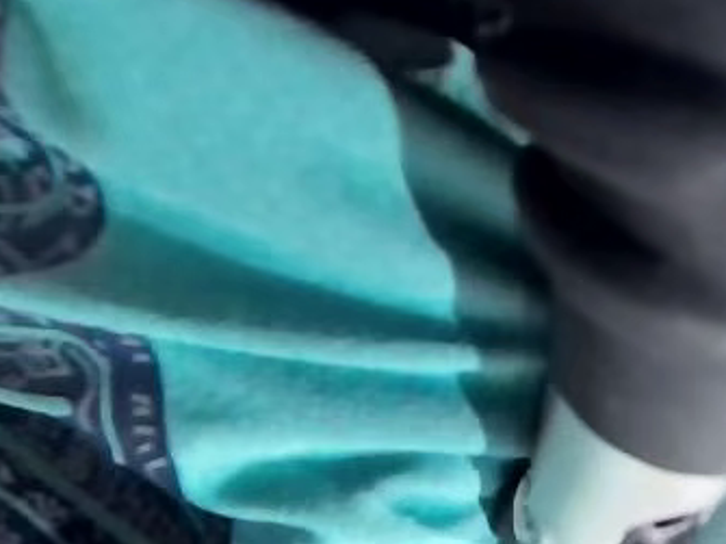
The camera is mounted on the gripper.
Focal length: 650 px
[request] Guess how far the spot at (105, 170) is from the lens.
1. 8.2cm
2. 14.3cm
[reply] 1
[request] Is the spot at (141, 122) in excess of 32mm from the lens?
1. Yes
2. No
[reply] 1
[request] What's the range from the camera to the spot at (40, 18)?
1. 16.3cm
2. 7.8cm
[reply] 2
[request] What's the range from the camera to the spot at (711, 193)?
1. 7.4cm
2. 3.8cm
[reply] 1
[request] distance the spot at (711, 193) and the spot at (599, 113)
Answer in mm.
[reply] 17mm
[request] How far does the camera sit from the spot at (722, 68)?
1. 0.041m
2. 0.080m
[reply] 2
